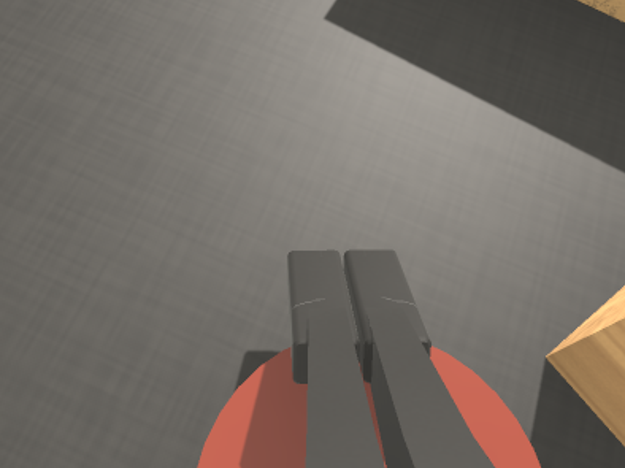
How far into the scene is the spot at x=371, y=167, counting from the camera, in centimetres? Number only.
15.6
Give the 3D distance separating the spot at x=383, y=95 and the spot at x=162, y=119. Give it in centimetres. Number only.
5.4
Less than 30 cm from the camera: is that where the spot at x=26, y=61 is? True or false?
true
How far is the spot at x=349, y=69 from where the picture was taken, in centimetres? Number only.
16.6
What is the distance between the camera and the spot at x=383, y=95, in centimetres? Number only.
16.4
